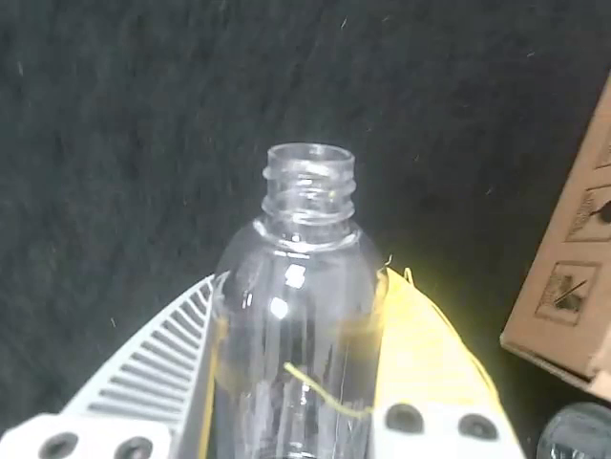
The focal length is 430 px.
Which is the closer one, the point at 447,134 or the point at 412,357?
the point at 412,357

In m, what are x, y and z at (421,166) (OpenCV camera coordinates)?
(0.053, -0.024, 0.181)

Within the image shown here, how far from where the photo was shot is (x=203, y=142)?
178 millimetres

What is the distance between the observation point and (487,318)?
0.582ft

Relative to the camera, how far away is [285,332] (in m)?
0.098

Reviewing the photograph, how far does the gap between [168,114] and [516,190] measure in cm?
14.7

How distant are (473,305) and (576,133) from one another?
0.086 metres

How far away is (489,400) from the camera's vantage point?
0.084 metres

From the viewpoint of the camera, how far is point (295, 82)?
0.594 ft

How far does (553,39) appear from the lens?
7.35 inches

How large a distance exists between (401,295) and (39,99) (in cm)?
16.1

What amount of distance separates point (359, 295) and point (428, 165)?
0.097m

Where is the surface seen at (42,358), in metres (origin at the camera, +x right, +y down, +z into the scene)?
(-0.099, 0.052, 0.171)

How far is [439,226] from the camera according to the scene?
0.588 ft

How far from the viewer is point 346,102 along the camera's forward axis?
181mm
